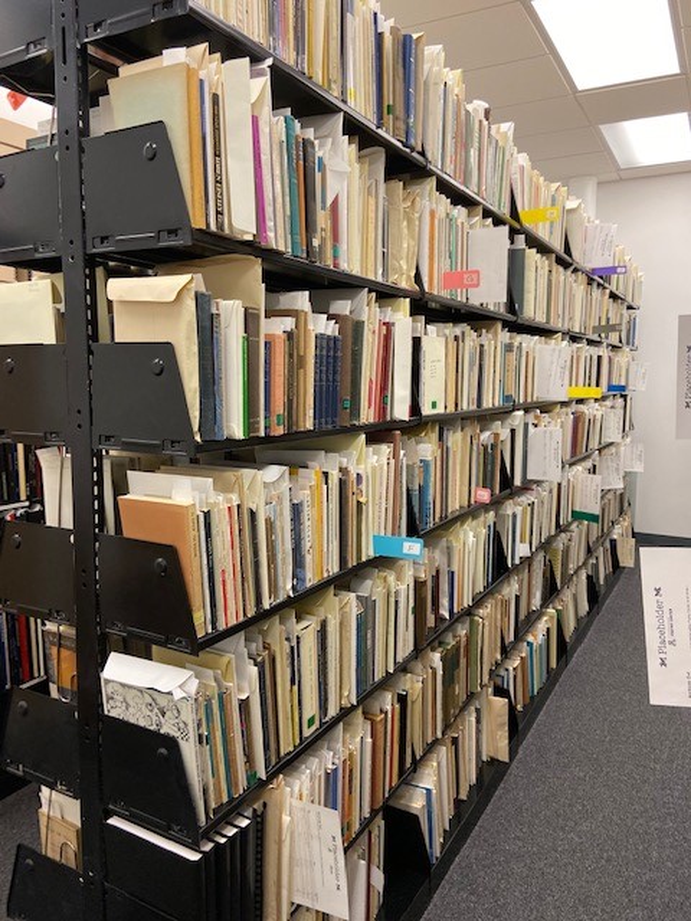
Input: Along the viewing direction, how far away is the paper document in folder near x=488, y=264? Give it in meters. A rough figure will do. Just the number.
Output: 2.7
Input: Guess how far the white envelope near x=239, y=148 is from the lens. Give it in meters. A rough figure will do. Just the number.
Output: 1.7
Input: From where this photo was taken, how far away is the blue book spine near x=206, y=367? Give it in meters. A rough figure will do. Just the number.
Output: 1.7
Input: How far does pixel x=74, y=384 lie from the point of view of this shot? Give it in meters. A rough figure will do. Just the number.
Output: 1.7
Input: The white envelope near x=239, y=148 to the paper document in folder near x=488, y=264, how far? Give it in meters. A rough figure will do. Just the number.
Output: 1.1
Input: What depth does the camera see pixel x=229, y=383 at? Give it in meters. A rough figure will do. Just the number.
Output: 1.7
